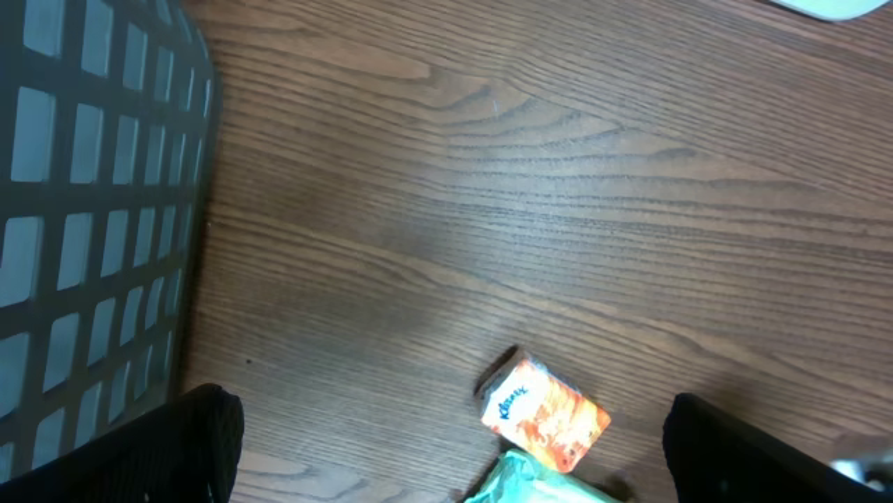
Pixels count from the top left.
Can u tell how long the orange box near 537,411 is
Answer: It measures roughly 8.0 centimetres.
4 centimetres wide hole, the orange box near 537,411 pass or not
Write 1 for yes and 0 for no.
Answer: 0
